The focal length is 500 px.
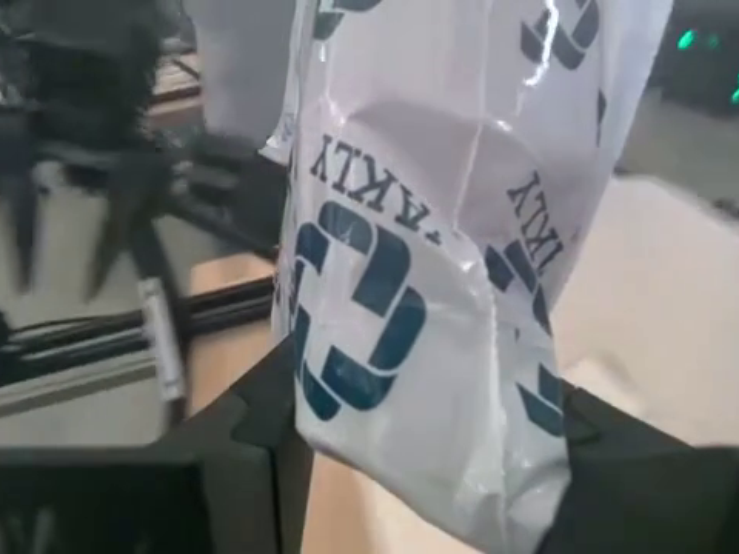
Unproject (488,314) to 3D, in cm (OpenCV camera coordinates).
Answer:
(1.6, 0.5, 6.9)

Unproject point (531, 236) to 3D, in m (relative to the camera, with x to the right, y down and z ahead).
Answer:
(0.025, -0.007, 0.081)

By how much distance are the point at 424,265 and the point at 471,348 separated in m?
0.013

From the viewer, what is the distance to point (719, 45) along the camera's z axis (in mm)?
3148

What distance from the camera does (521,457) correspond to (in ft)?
0.210

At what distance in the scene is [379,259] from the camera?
0.071 metres

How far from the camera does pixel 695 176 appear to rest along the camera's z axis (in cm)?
268.1

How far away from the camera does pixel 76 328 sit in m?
0.644

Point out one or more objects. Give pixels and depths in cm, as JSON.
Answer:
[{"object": "packet", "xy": [436, 231], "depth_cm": 7.1}]

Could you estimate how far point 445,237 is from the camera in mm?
71

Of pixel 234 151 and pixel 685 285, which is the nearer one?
pixel 234 151

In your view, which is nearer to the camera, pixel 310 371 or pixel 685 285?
pixel 310 371

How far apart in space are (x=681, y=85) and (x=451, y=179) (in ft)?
13.455

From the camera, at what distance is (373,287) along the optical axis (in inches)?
2.78

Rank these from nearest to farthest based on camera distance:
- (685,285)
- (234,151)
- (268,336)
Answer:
(234,151) → (685,285) → (268,336)

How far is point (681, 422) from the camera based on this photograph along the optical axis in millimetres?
472

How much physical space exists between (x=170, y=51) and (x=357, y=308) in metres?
0.245
